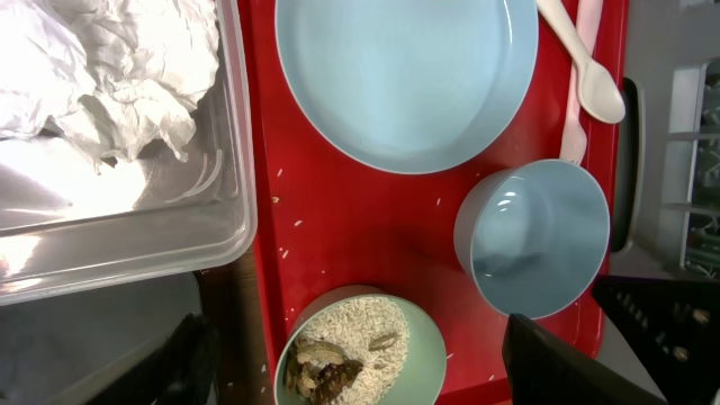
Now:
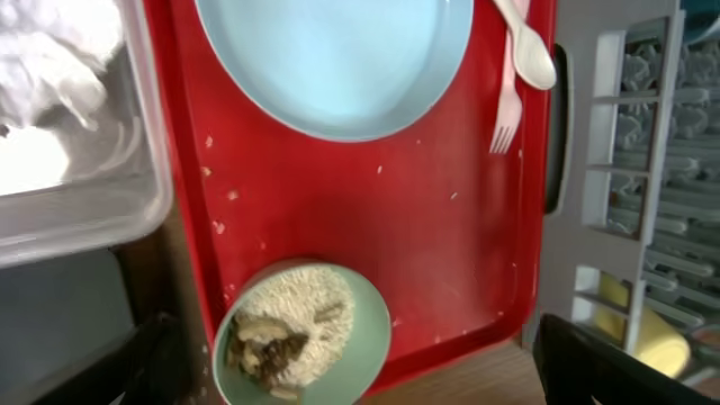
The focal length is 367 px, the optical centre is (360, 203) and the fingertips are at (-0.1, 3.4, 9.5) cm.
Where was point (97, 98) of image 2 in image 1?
[189, 133]
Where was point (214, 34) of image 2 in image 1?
[292, 76]
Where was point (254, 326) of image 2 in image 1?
[312, 350]
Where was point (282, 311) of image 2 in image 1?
[339, 336]
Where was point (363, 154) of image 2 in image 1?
[423, 187]
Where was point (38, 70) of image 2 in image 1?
[145, 110]
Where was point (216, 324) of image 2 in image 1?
[279, 346]
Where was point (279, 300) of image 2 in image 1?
[336, 326]
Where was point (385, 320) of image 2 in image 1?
[441, 353]
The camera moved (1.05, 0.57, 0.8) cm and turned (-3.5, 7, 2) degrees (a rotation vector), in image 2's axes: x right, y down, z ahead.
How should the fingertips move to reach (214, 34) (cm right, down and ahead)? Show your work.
Match in image 1: (292, 76)
Lens distortion: small
Without the rotation = (292, 76) rotated by (3.5, -7, -2) degrees = (237, 49)
Disparity in x = 237 − 214 = 23 px
Pixels from centre = 237 − 360 = -123 px
Depth = (focal length × move right − pixels from centre × move ahead) ÷ disparity = (367 × 1.05 − (-123) × 0.8) ÷ 23 = (385.35 − (-98.4)) ÷ 23 = 483.75 ÷ 23 = 21.0 cm
Right of the camera ≈ -8.5 cm
Down from the camera ≈ -9.8 cm
Offset = (right, down, depth) − fingertips = (-8.5, -9.8, 21.0) − (-0.1, 3.4, 9.5) = (-8.4, -13.2, 11.5) cm
Between the fingers? no
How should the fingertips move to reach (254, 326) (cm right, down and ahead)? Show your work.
Match in image 1: (312, 350)
Lens distortion: small
Without the rotation = (312, 350) rotated by (3.5, -7, -2) degrees = (272, 330)
Disparity in x = 272 − 254 = 18 px
Pixels from centre = 272 − 360 = -88 px
Depth = (focal length × move right − pixels from centre × move ahead) ÷ disparity = (367 × 1.05 − (-88) × 0.8) ÷ 18 = (385.35 − (-70.4)) ÷ 18 = 455.75 ÷ 18 = 25.3 cm
Right of the camera ≈ -7.4 cm
Down from the camera ≈ 8.6 cm
Offset = (right, down, depth) − fingertips = (-7.4, 8.6, 25.3) − (-0.1, 3.4, 9.5) = (-7.3, 5.2, 15.8) cm
Between the fingers? no
